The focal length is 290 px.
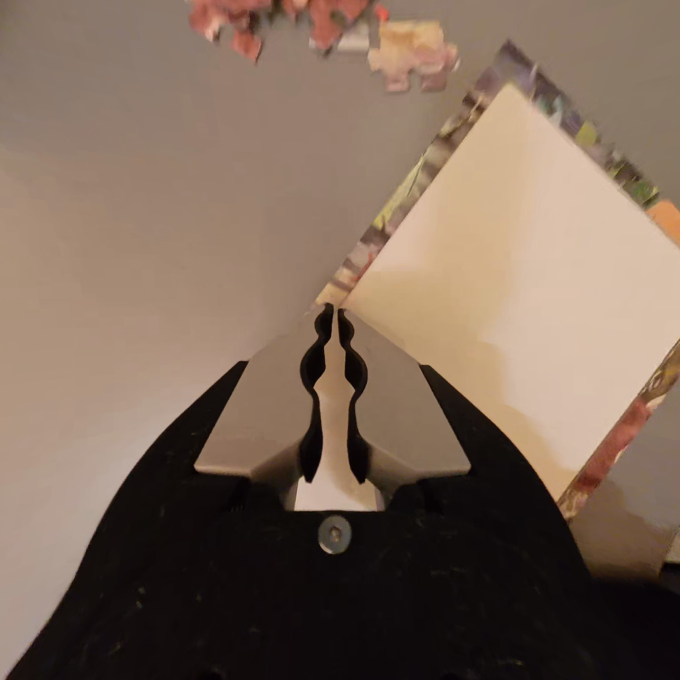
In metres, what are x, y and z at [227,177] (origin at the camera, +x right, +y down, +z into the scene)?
(-0.058, -0.084, 0.148)

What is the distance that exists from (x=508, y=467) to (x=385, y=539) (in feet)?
0.114

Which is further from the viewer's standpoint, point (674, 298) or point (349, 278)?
point (674, 298)

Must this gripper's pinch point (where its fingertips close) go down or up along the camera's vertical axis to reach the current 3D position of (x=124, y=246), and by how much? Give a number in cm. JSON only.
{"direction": "up", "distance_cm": 3.3}

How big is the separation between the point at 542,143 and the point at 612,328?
11.9 cm

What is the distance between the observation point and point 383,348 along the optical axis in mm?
105

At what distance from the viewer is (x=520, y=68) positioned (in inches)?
6.20

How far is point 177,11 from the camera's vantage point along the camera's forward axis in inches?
5.44

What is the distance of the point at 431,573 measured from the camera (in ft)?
0.150

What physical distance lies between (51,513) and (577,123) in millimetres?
363

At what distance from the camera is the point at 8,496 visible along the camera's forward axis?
15.0 centimetres

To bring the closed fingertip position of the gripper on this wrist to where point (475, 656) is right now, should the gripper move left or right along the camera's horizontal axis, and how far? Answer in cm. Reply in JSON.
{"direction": "right", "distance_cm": 1.8}

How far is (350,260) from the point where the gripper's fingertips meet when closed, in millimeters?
31

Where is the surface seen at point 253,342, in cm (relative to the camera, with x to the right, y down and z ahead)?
(-4.8, 0.1, 15.7)

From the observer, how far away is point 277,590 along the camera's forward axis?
0.044 m

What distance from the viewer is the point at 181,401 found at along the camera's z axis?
156 millimetres

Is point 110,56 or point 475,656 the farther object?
point 110,56

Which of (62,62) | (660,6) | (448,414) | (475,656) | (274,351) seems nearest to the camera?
(475,656)

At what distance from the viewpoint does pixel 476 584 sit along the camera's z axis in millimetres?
45

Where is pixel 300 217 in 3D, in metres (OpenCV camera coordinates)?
(-0.021, -0.066, 0.154)

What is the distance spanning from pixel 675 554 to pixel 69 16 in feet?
1.570

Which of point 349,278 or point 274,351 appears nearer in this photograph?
point 274,351

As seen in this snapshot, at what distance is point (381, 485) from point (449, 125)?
18.3cm

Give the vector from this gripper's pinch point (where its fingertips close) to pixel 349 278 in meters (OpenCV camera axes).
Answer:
(0.005, -0.020, 0.007)

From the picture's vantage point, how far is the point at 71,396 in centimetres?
14.9

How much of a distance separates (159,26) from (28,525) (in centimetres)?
26.4

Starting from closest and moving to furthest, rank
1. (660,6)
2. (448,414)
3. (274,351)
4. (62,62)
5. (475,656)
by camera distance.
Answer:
(475,656) → (448,414) → (274,351) → (62,62) → (660,6)
